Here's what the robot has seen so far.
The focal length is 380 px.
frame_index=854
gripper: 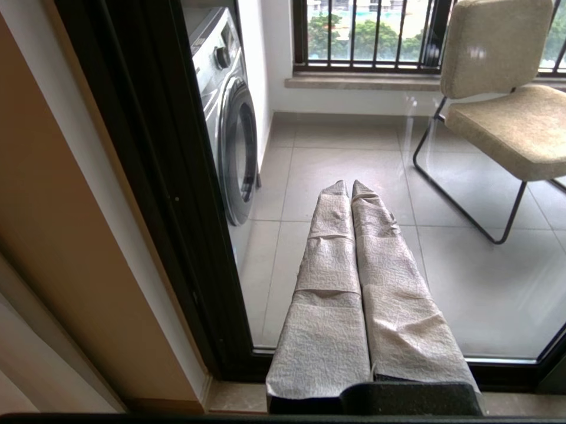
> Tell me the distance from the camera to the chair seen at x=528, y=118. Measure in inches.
52.9 inches
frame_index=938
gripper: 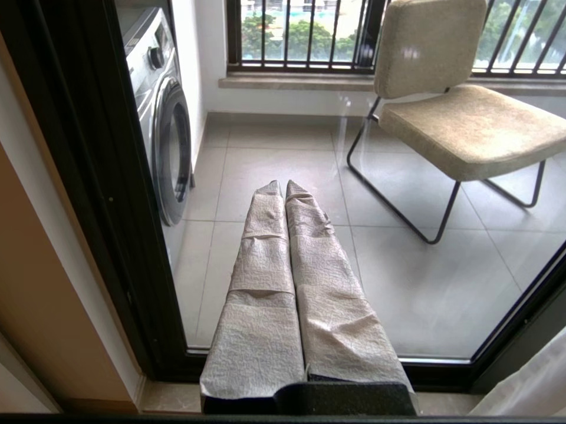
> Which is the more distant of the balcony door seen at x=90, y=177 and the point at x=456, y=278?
the point at x=456, y=278
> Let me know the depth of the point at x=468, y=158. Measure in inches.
50.2 inches
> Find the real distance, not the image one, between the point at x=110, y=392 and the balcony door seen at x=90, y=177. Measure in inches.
22.2 inches
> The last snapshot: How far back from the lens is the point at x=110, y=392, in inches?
34.5 inches
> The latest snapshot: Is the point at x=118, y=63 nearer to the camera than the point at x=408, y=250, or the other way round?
the point at x=118, y=63
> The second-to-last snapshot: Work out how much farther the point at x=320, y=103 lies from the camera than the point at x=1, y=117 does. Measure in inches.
56.0 inches
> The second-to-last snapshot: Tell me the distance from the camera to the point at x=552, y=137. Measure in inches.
48.9 inches
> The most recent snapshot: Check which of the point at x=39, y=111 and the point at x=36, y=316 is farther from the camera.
the point at x=36, y=316
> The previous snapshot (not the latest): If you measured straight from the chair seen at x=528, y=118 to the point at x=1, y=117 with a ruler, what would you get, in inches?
59.8 inches
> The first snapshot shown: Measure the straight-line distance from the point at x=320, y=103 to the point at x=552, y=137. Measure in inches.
40.2 inches
